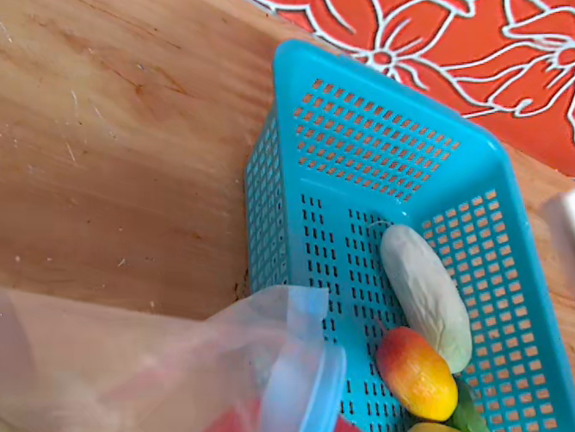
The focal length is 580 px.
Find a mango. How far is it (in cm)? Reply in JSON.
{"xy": [415, 371], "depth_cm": 45.1}
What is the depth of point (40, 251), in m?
0.362
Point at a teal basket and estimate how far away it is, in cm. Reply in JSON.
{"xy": [369, 159], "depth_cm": 52.3}
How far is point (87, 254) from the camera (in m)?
0.379
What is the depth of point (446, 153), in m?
0.537
